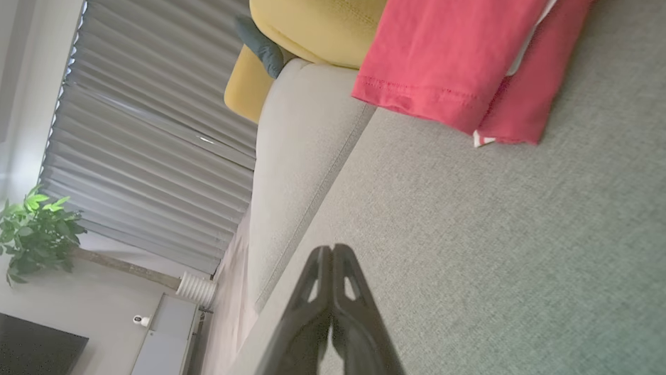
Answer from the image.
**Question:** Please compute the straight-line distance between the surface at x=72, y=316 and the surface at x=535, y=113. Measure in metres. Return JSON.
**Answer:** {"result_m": 3.63}

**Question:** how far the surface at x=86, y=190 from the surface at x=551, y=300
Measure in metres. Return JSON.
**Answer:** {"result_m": 4.59}

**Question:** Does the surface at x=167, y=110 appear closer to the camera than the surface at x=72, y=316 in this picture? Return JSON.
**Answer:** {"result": false}

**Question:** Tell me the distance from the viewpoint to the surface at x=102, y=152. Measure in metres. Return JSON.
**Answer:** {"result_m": 3.68}

